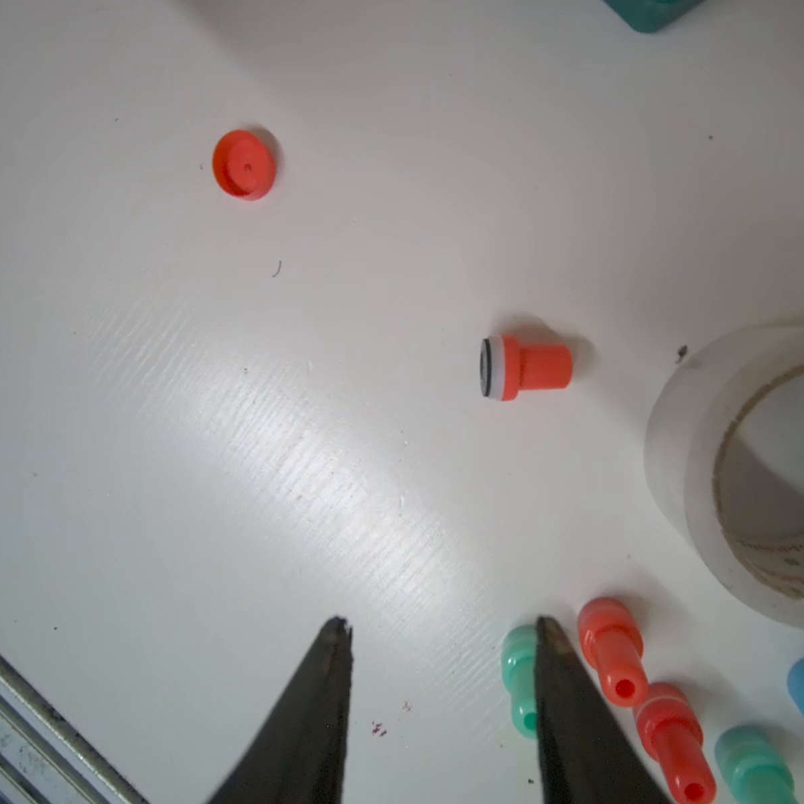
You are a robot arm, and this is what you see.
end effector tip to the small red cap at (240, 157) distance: 0.203 m.
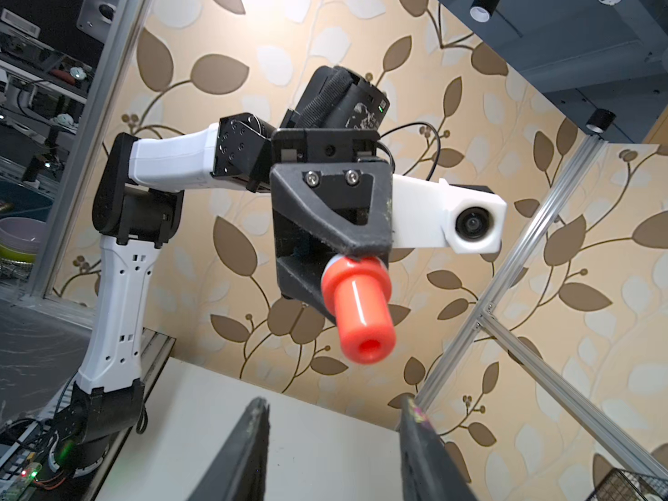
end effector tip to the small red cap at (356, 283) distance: 0.040 m.
